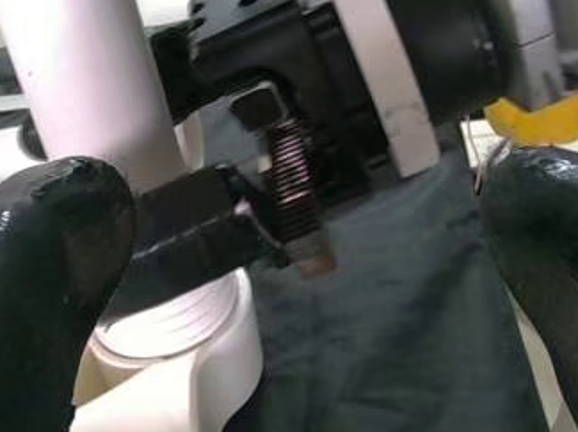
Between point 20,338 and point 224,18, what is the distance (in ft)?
0.352

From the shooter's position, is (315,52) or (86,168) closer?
(86,168)

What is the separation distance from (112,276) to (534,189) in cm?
5.3

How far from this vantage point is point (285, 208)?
14.7 centimetres

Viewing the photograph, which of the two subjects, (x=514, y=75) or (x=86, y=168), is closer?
(x=86, y=168)

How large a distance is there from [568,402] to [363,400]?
0.528ft

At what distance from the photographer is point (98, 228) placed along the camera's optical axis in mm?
88

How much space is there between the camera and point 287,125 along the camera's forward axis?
6.13 inches

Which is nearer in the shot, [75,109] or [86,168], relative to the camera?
[86,168]

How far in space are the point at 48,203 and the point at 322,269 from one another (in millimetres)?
86

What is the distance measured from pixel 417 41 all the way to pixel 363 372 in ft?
0.428

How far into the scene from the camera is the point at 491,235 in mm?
100

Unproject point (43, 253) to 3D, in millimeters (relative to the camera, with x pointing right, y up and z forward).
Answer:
(-25, -4, 74)

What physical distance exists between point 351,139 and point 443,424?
11.0 cm

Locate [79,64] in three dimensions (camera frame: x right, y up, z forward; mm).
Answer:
(-46, 33, 154)

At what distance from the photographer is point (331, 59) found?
154 mm

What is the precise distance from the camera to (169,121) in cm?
17.2

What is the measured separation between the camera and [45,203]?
0.079 meters

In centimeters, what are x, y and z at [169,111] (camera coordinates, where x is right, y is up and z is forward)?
(-2.9, 2.5, 17.3)

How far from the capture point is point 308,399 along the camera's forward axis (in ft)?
0.809

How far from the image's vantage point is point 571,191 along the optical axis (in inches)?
3.14
